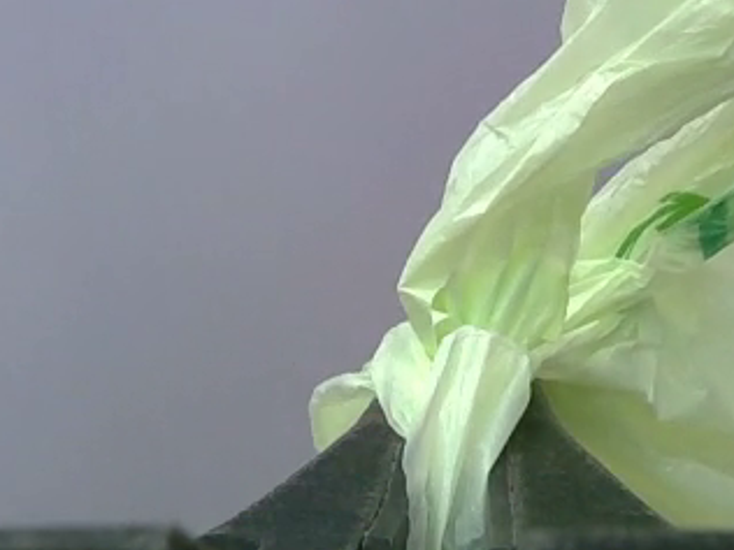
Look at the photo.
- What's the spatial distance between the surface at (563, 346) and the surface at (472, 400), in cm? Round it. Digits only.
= 3
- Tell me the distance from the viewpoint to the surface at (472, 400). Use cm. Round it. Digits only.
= 11
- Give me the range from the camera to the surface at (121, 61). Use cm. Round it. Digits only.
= 51
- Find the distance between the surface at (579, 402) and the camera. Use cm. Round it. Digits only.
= 14
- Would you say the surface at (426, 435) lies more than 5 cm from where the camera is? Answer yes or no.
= Yes
